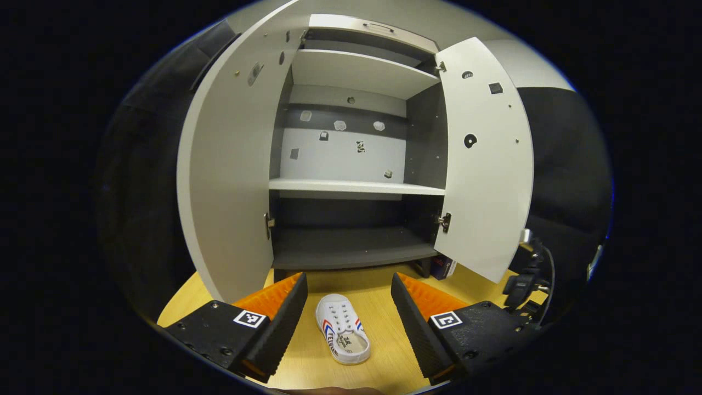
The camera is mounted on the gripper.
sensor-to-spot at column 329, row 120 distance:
562 mm.
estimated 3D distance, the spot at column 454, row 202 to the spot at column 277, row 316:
453 mm.
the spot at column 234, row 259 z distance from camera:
164 mm.
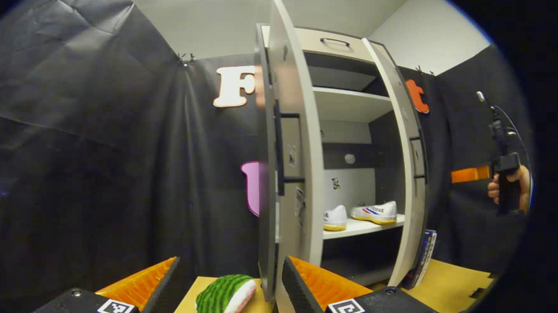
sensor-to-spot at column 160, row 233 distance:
618 mm.
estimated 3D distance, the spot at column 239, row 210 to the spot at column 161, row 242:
387 mm.
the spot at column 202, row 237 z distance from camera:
817 mm.
